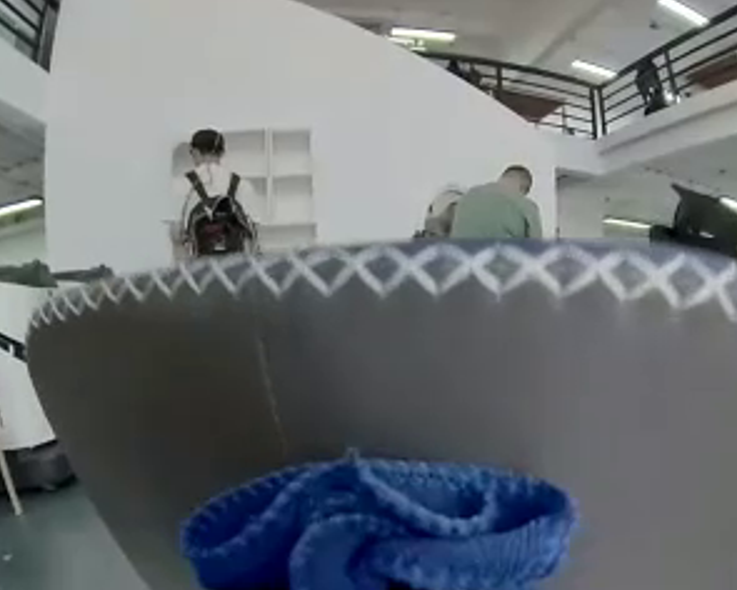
depth reading for the spot at pixel 326,171 (m) ... 2.60
range the spot at pixel 243,98 to the spot at pixel 181,173 (m) ... 0.66
distance the spot at pixel 53,213 to the spot at pixel 326,171 (m) ... 1.96
distance between the spot at pixel 148,173 and the spot at pixel 151,66 (m) ... 0.83
the spot at pixel 181,173 z distance from camera (m) ... 2.44
camera-to-spot at pixel 243,98 distance (m) ... 2.51
